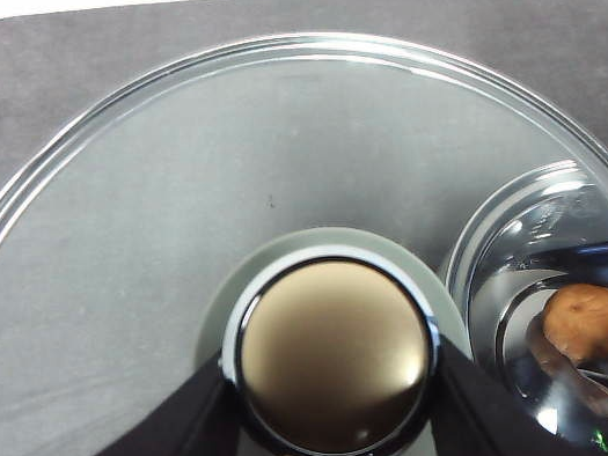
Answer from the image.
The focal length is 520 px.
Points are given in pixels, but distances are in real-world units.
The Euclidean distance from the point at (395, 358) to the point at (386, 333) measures 0.5 centimeters.
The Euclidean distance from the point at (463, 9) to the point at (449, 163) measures 21.8 centimeters.
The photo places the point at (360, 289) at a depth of 10.7 centimeters.
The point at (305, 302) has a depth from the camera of 10.7 centimeters.
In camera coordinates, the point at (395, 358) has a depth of 10.2 centimeters.
